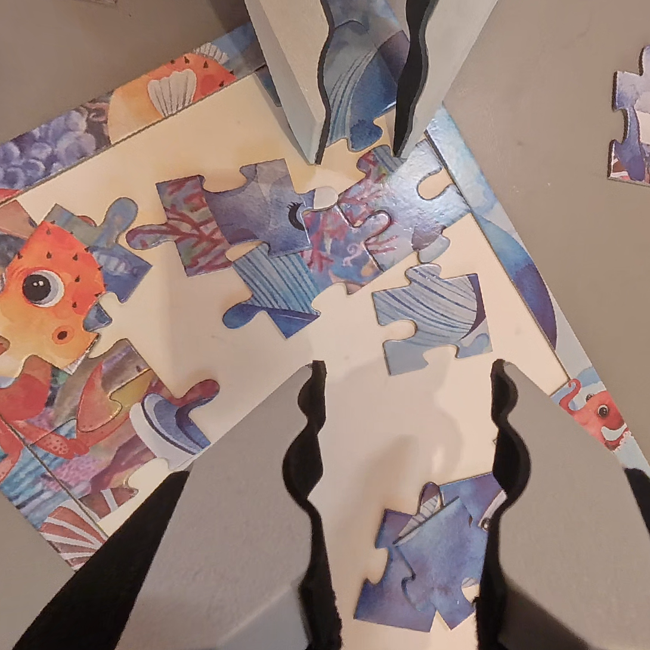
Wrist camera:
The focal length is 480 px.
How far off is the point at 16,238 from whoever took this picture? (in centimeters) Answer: 19.1
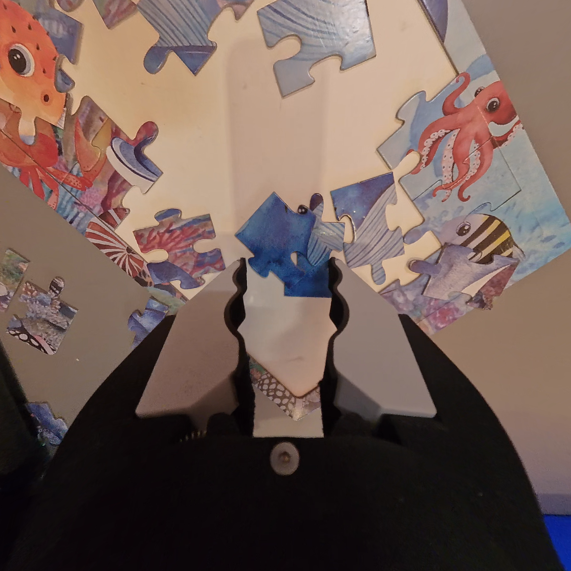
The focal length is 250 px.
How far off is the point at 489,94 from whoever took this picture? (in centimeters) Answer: 12.2
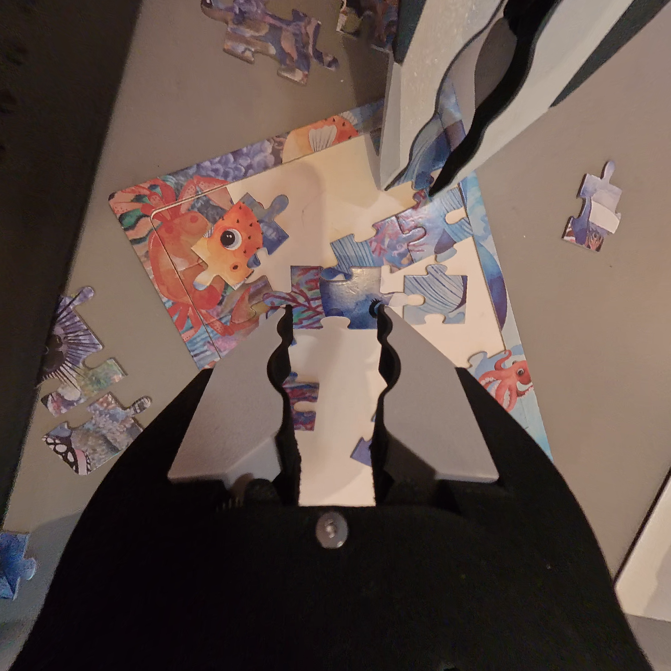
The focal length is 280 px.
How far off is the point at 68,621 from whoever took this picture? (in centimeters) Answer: 4.2
